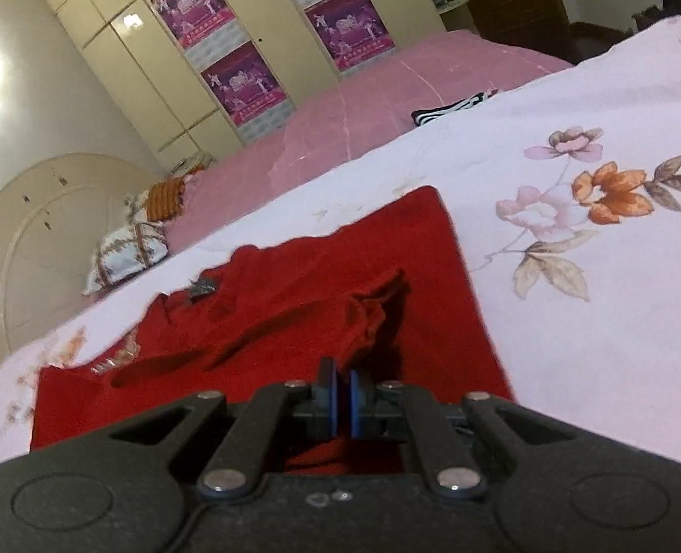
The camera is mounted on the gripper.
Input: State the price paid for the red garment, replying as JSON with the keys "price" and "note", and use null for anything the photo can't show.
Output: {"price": null, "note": "The price can't be told from the photo."}
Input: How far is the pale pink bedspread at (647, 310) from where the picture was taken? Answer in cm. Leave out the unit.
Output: 14.5
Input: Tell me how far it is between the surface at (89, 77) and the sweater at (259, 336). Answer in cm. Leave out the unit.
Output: 280.7
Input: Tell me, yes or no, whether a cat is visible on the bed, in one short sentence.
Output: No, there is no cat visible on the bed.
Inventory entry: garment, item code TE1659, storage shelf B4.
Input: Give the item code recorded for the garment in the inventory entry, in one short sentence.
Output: The item code recorded for the garment is TE1659.
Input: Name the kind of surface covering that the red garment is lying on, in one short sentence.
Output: The red garment is lying on a white sheet with a floral print.
